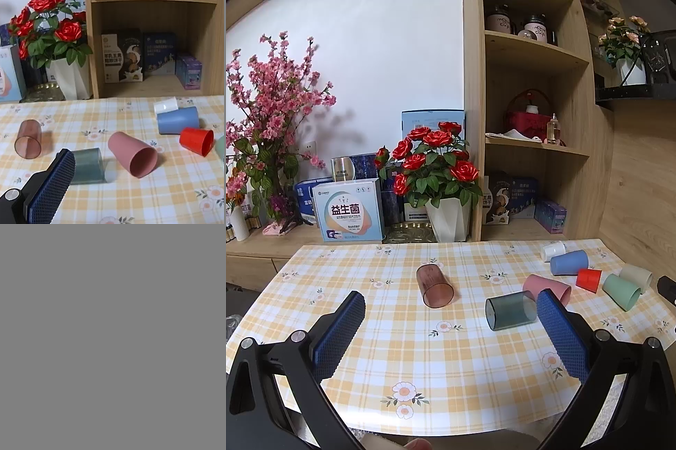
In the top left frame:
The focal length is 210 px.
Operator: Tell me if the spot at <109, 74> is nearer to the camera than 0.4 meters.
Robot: No.
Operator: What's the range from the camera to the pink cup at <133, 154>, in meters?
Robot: Roughly 0.386 meters.
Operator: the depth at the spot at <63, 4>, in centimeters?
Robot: Roughly 57.0 centimeters.
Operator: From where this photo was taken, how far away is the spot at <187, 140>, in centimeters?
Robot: Roughly 45.2 centimeters.
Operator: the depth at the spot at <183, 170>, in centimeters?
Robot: Roughly 41.8 centimeters.
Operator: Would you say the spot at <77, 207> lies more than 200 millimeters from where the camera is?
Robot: Yes.
